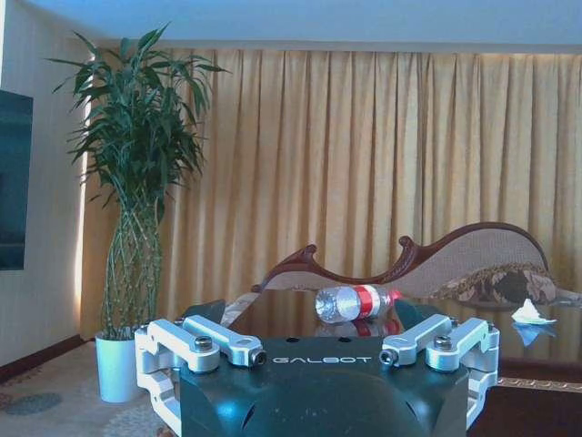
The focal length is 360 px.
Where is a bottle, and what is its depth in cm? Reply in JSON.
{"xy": [355, 303], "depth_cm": 65.1}
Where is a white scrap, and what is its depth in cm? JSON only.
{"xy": [532, 314], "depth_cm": 69.5}
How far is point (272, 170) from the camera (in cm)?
266.4
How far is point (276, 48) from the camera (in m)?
2.662
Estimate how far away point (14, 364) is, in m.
2.164
